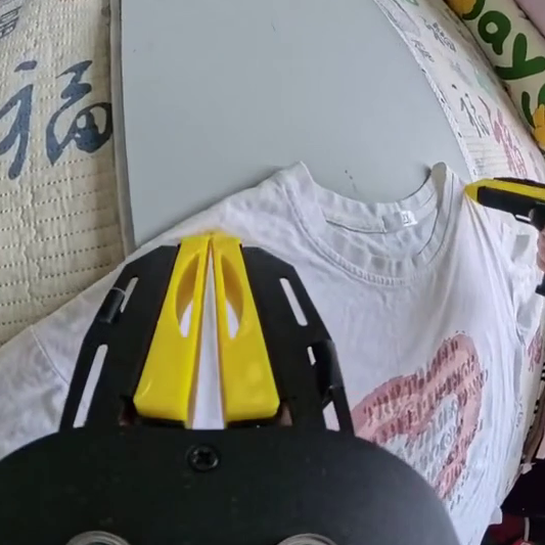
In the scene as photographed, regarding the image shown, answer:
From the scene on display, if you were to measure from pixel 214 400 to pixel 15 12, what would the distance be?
0.444 m

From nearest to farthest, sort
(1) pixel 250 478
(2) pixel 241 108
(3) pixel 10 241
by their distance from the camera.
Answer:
(1) pixel 250 478 → (3) pixel 10 241 → (2) pixel 241 108

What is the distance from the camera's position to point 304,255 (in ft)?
0.734

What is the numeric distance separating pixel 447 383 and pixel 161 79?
420mm

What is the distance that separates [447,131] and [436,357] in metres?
0.331

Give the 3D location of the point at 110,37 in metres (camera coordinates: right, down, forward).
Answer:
(-0.144, -0.221, 0.180)

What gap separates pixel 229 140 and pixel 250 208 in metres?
0.061

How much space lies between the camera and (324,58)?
11.04 inches

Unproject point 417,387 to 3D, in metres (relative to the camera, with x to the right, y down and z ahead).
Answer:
(0.149, 0.116, 0.266)

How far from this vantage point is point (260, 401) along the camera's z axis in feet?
0.222

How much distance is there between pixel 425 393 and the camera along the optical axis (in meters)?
0.272

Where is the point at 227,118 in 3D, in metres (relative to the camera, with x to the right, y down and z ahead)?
(-0.034, -0.127, 0.212)

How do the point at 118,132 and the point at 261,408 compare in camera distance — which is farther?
the point at 118,132

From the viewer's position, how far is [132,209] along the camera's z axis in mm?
173

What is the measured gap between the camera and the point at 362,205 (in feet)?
0.851

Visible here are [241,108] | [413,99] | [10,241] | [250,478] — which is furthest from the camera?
[413,99]

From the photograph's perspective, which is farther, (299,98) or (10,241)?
(299,98)

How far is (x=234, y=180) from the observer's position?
0.207 metres

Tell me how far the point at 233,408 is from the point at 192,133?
0.198 metres

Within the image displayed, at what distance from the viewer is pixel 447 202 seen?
1.044 ft

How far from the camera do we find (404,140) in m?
0.312

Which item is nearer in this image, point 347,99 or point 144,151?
point 144,151

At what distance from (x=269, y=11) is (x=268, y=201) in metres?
0.269
